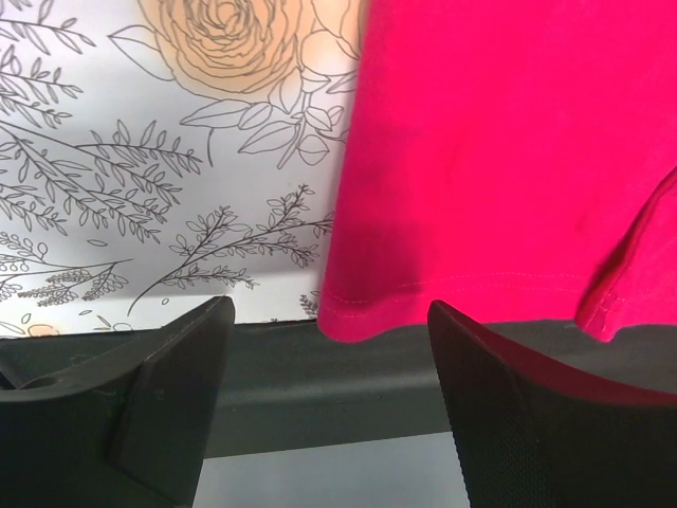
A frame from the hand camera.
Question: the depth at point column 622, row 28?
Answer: Estimated at 11.0 cm.

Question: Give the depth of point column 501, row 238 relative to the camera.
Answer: It's roughly 15.3 cm from the lens.

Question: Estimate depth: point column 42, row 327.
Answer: Looks like 15.9 cm.

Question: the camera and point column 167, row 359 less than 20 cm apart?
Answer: Yes.

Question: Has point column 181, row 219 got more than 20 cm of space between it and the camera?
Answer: No.

